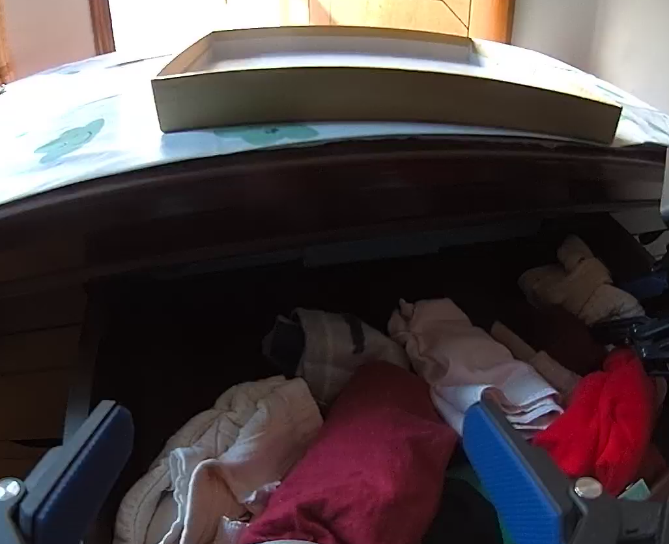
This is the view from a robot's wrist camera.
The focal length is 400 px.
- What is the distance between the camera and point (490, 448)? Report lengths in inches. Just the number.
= 3.6
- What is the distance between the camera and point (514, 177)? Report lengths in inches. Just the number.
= 8.6
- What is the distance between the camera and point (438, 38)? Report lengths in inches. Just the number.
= 15.4
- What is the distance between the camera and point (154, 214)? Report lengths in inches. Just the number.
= 6.3
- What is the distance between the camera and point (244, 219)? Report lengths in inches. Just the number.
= 7.2
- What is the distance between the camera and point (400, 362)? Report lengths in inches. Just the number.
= 9.2
